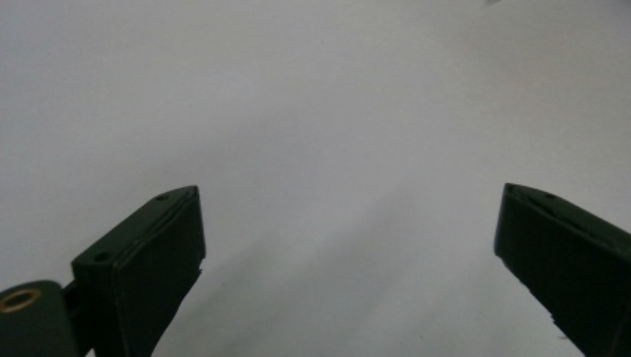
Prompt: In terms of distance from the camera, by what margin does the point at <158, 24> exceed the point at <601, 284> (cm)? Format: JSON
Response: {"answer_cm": 14.2}

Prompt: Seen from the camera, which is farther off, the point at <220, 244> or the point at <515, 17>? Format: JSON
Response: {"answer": "point at <515, 17>"}

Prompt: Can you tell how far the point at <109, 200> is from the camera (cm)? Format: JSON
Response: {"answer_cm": 13.3}

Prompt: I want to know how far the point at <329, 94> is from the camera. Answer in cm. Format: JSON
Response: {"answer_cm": 18.2}

